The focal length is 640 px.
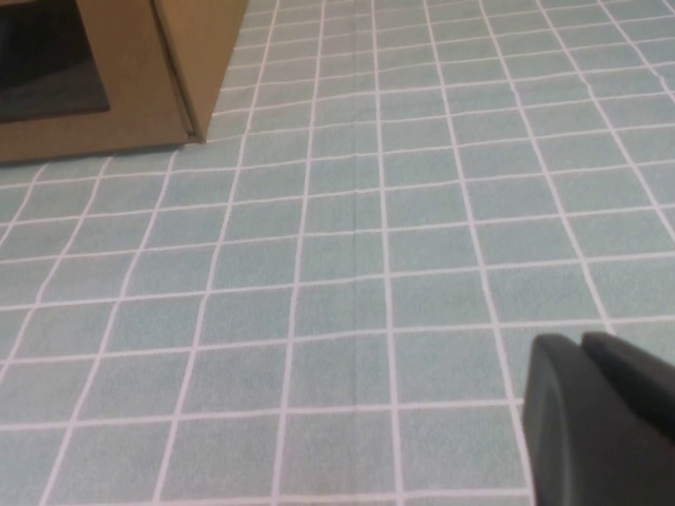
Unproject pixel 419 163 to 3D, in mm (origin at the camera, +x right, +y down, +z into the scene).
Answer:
(56, -60, 396)

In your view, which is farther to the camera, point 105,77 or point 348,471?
point 105,77

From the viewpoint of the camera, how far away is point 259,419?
27.1 centimetres

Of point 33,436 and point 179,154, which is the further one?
point 179,154

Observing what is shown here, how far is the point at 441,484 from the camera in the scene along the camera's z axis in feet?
0.782

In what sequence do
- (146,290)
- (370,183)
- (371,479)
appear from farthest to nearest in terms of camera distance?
(370,183) → (146,290) → (371,479)

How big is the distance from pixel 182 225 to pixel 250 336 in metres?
0.107

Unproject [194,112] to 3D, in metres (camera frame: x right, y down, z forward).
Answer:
(-0.092, -0.101, 0.435)

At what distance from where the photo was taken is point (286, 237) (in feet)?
1.180

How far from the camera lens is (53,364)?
1.023 feet

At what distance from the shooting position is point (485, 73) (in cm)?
47.0

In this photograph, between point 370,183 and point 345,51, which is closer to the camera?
point 370,183

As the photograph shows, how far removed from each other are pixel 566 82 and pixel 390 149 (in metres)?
0.138

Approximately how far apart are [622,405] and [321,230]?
0.280 meters

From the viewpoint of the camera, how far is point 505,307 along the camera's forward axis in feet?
0.981

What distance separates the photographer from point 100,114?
1.418 ft

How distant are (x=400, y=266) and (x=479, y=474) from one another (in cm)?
12.0

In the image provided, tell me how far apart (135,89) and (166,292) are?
15.8cm

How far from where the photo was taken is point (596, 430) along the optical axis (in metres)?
0.079

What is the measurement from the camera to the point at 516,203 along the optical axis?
0.355 metres

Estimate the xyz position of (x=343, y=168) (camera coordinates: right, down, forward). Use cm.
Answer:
(0.9, -5.9, 40.4)

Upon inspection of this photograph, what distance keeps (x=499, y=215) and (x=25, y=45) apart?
310 mm

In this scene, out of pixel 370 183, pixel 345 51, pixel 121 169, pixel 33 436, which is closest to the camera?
pixel 33 436
